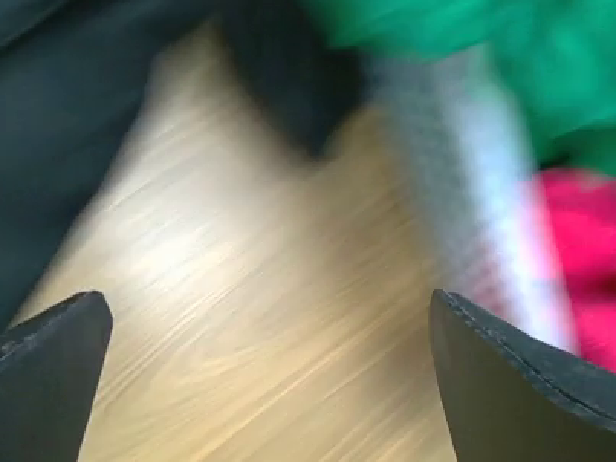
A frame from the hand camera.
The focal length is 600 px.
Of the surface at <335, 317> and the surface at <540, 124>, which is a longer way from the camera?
Probably the surface at <335, 317>.
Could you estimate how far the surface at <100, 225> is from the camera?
23.8 centimeters or so.
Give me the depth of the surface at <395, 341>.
About 33.2 centimeters from the camera.
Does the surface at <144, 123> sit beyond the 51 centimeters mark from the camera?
No
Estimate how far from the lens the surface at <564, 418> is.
Around 8.1 centimeters.
